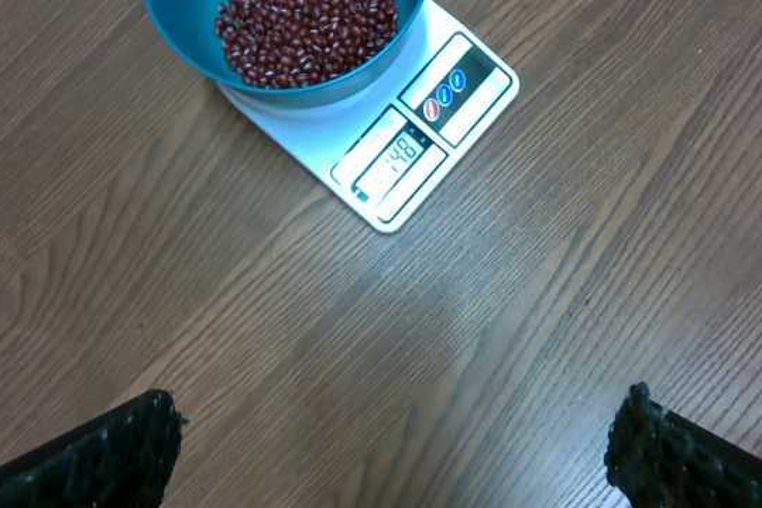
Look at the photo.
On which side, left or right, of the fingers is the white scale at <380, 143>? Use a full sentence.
With respect to the fingers, the white scale at <380, 143> is located on the left.
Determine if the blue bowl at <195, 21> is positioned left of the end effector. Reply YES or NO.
YES
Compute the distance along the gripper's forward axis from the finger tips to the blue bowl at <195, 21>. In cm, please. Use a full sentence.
The approach-axis offset between the TCP and the blue bowl at <195, 21> is 25.2 cm.
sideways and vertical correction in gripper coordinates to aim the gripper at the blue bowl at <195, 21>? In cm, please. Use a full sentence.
In gripper coordinates, pointing the fingers straight at the blue bowl at <195, 21> calls for a shift of 13.1 cm left and 7.8 cm up.
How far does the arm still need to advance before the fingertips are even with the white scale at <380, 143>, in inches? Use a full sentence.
Looking down the gripper's axis, the fingertips are behind the white scale at <380, 143> by 10.0 in.
